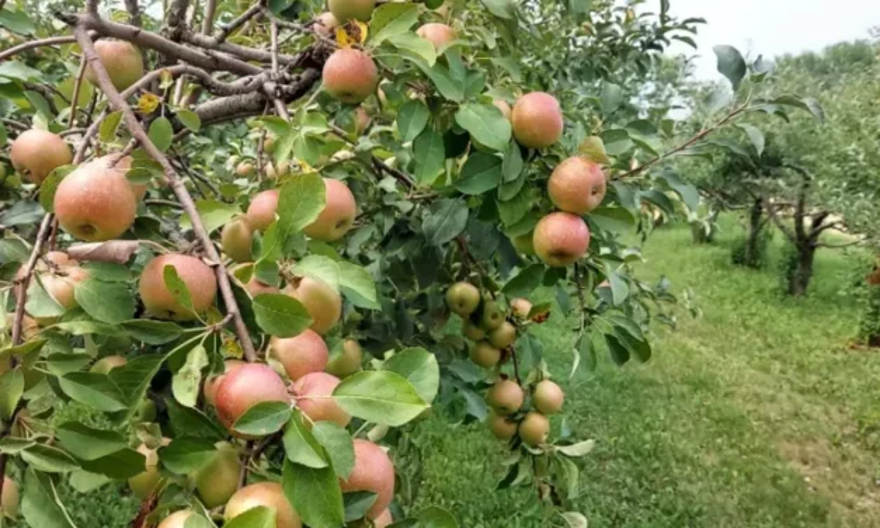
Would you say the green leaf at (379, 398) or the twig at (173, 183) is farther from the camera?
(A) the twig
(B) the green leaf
A

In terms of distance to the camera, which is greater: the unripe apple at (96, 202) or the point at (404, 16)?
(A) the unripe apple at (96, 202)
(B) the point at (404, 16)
B

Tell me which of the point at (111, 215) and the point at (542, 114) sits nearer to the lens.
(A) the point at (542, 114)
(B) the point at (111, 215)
B

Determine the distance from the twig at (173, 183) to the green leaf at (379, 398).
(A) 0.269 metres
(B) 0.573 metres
A

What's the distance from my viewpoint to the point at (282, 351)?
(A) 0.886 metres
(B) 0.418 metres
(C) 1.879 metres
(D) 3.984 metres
A

